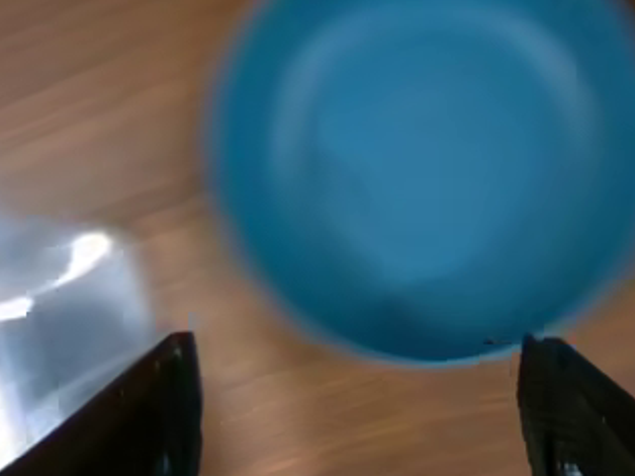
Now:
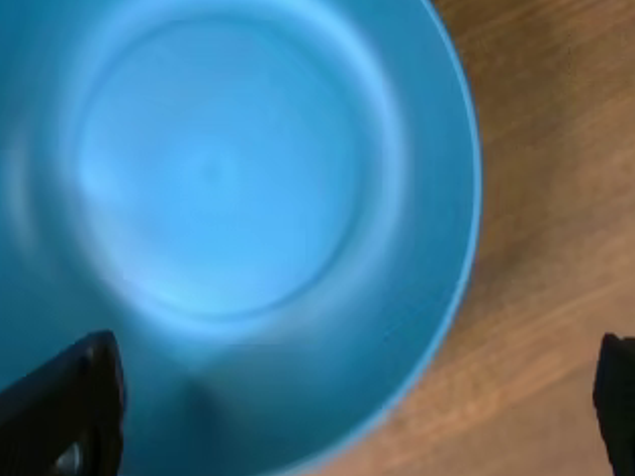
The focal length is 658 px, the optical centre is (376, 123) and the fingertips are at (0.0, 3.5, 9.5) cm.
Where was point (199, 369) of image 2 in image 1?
[395, 291]
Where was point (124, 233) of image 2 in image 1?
[345, 191]
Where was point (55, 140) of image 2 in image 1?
[305, 103]
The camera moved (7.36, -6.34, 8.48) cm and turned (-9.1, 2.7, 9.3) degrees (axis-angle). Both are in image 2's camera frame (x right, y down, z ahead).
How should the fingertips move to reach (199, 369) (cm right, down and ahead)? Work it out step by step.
Match in image 1: (395, 291)
Lens distortion: small
Corrected for the turn = (395, 291) rotated by (9.1, -2.7, -9.3) degrees = (382, 181)
Disparity in y = 181 - 369 = -188 px
Pixels from centre = 181 - 123 = 58 px
Depth = (focal length * move down - pixels from centre * move ahead) / disparity = (658 * (-6.34) - 58 * 8.48) / (-188) = (-4171.72 - 491.84) / (-188) = -4663.56 / (-188) = 24.8 cm
Right of the camera = (x - centre x) * depth / focal length = (199 - 376) * 24.8 / 658 = -6.7 cm
Down from the camera = (y - centre y) * depth / focal length = (369 - 123) * 24.8 / 658 = 9.3 cm
Offset = (right, down, depth) - fingertips = (-6.7, 9.3, 24.8) - (0.0, 3.5, 9.5) = (-6.7, 5.8, 15.3) cm
Would closing now pinch that exact spot? no
